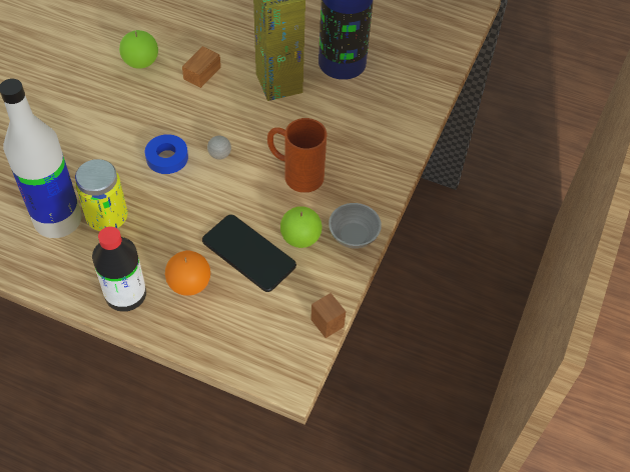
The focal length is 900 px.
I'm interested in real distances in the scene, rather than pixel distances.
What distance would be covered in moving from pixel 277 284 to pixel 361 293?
12.8cm

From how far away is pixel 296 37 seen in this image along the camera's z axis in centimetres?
148.7

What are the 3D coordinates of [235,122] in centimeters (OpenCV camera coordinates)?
(-13.7, -19.7, 156.0)

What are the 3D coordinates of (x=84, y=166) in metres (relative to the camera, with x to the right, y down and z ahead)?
(-0.347, -0.105, 1.356)

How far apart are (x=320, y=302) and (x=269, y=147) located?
0.995 feet

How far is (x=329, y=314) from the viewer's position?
4.257ft

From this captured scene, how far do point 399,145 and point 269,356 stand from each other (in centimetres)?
45.5

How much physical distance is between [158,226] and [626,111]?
721 mm

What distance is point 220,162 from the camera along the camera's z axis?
59.42 inches

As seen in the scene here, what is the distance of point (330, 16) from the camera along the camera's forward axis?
1516 millimetres

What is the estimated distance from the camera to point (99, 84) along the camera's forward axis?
1.600 metres

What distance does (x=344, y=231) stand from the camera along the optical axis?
1.433 m

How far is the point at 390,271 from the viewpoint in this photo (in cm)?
212.3

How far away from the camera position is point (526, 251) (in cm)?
216.7

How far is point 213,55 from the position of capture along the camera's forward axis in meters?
1.603

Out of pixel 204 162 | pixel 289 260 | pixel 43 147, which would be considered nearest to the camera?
pixel 43 147

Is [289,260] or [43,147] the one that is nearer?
[43,147]

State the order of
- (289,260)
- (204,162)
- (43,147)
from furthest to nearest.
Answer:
(204,162)
(289,260)
(43,147)

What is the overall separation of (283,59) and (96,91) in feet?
1.128

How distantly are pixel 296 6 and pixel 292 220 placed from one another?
34.6cm

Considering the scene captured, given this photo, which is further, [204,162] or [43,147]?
[204,162]

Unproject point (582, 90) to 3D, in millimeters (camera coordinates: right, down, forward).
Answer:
(734, -400, 2472)
